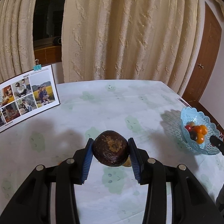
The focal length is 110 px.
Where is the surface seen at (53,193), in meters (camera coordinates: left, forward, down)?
(0.114, 0.135, 0.158)

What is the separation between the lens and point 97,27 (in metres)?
0.41

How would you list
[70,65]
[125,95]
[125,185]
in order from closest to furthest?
[125,185], [125,95], [70,65]

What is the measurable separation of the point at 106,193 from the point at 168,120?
0.31 metres

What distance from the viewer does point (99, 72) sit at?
0.60m

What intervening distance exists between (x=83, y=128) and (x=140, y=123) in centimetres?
16.6

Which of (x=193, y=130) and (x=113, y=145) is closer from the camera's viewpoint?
(x=113, y=145)

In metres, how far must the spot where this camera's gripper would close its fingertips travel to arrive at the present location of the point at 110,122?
0.17

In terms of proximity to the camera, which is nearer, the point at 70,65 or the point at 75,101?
the point at 75,101

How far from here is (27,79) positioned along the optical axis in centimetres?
23.4

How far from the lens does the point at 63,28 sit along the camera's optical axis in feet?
1.19

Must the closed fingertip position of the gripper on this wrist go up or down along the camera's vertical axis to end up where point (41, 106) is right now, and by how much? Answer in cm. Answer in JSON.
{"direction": "up", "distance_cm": 5.5}

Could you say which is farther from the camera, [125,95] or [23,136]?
[125,95]

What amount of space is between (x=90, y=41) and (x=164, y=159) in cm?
62.2

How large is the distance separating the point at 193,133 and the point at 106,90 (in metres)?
0.37

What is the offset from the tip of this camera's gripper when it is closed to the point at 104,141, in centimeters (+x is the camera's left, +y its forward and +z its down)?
(0.6, -2.7, -0.8)

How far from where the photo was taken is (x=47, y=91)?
29.3 centimetres

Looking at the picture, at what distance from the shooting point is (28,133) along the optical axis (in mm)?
229

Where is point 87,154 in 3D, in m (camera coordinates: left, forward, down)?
(0.022, 0.088, 0.038)

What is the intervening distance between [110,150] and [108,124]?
0.20 m

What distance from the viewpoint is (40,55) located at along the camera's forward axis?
0.48m

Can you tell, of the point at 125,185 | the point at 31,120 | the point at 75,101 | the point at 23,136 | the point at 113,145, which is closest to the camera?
the point at 113,145

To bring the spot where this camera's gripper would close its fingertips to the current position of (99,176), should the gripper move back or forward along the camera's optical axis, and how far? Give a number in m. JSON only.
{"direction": "forward", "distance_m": 0.056}

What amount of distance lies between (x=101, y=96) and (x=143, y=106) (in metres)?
0.17

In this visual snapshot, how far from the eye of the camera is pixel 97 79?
61.6cm

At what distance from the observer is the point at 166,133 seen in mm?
294

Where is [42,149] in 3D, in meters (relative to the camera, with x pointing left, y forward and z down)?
(0.169, 0.206, 0.091)
